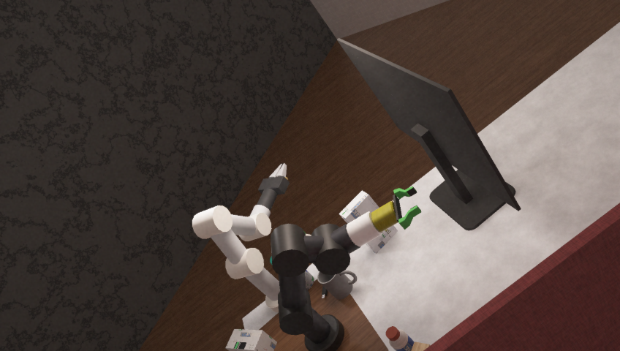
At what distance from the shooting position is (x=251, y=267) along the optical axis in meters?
1.460

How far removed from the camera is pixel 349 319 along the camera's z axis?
1.383 meters

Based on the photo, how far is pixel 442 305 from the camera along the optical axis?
1.241 metres

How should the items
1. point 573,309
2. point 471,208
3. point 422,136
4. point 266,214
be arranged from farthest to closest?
1. point 266,214
2. point 471,208
3. point 422,136
4. point 573,309

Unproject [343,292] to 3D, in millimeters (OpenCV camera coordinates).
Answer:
(96, 328, 1437)

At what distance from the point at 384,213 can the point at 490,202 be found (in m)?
0.368

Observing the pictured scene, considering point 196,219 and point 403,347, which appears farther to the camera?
point 196,219

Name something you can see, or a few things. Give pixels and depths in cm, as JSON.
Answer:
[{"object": "bottle", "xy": [399, 339], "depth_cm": 115.5}, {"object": "mug", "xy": [338, 284], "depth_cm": 141.9}, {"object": "monitor", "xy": [439, 138], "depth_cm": 124.9}]

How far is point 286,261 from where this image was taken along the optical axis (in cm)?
115.2

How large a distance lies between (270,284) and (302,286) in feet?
1.051

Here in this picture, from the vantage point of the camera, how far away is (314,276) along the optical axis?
159.2 centimetres

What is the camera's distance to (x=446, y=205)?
1446 millimetres

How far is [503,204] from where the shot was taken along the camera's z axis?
1.334 m

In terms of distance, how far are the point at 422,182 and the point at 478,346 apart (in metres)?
0.883

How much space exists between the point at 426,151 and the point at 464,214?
20.9 cm

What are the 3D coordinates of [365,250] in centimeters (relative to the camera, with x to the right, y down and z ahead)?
(16.8, 22.5, 153.3)

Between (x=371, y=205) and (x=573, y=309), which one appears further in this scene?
(x=371, y=205)

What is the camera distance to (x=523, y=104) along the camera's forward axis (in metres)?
1.555
